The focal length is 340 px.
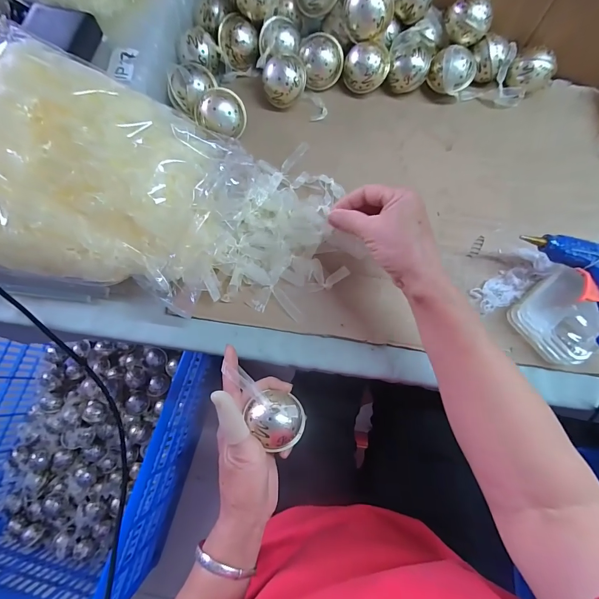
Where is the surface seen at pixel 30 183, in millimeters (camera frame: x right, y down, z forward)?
(-228, -98, 290)

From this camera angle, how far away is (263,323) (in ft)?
1.28

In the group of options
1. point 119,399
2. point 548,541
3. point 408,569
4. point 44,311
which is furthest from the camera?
point 119,399

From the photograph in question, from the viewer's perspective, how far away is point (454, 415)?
0.31 m

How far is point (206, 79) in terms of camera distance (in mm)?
428

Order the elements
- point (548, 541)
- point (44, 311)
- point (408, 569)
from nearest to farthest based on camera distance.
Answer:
1. point (548, 541)
2. point (408, 569)
3. point (44, 311)

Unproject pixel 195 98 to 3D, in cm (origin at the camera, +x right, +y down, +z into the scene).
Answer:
(-13.0, -25.0, 42.4)

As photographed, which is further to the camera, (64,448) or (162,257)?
(64,448)

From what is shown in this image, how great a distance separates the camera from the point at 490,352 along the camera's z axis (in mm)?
277

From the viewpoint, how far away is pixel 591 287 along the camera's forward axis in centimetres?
35.2

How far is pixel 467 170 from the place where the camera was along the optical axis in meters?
0.45

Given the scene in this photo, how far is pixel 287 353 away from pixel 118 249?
0.20 m

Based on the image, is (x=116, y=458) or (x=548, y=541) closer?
(x=548, y=541)

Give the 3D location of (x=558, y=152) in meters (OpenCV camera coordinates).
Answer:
(0.342, -0.195, 0.451)

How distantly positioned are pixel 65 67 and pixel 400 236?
13.15 inches

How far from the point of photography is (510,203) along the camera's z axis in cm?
43.4

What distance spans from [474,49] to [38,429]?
4.111 ft

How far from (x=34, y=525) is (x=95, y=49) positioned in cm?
115.1

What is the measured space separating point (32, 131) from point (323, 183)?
0.29 m

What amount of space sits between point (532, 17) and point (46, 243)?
61.8 cm

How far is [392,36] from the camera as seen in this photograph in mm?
452

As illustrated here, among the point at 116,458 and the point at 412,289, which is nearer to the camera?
the point at 412,289

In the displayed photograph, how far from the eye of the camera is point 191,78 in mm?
416
